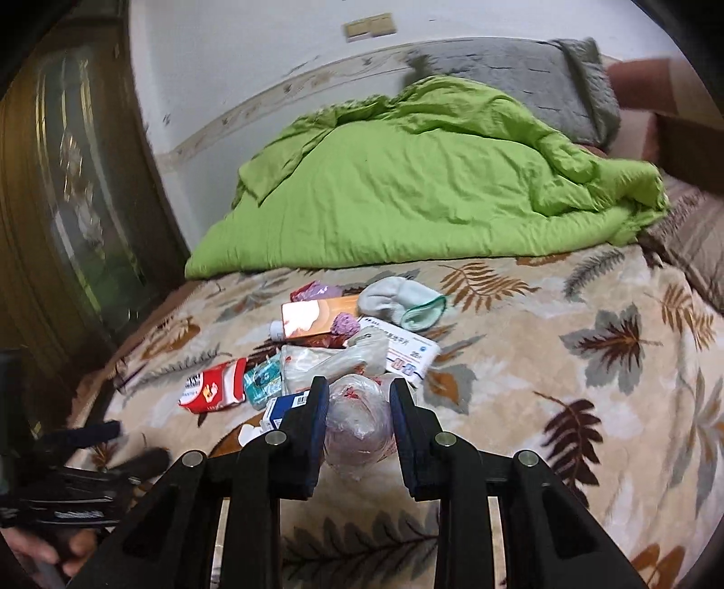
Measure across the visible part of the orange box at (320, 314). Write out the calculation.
Physical size ≈ 4.5 cm
Opposite edges: (319, 299), (323, 333)
Size in pixels = √((323 - 319)² + (333 - 299)²) = 34 px
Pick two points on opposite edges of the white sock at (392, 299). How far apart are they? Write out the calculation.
Physical size ≈ 10.0 cm
Opposite edges: (363, 289), (442, 316)
Size in pixels = √((442 - 363)² + (316 - 289)²) = 83 px
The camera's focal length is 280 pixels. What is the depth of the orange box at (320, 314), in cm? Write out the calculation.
Depth = focal length · physical size / size in pixels = 280 · 4.5 / 34 = 37.1 cm
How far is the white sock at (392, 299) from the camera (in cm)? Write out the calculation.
Depth = focal length · physical size / size in pixels = 280 · 10.0 / 83 = 33.7 cm
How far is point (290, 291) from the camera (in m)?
0.53
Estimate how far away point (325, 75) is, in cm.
67.7
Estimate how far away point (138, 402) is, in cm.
32.8
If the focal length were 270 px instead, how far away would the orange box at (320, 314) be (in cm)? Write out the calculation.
Depth = focal length · physical size / size in pixels = 270 · 4.5 / 34 = 35.7 cm
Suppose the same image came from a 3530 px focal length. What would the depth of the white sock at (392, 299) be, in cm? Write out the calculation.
Depth = focal length · physical size / size in pixels = 3530 · 10.0 / 83 = 425.3 cm
